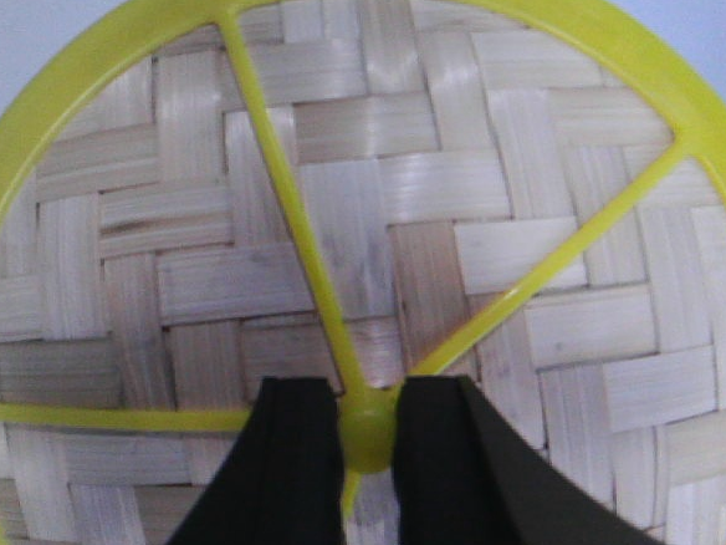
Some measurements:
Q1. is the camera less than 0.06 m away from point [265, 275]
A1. no

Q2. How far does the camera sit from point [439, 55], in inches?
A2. approximately 5.5 in

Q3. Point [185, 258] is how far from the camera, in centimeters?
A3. approximately 12.7 cm

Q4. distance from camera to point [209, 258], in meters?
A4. approximately 0.127 m

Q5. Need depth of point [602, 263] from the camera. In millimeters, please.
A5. approximately 136 mm

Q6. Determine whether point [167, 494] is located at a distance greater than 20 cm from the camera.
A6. no

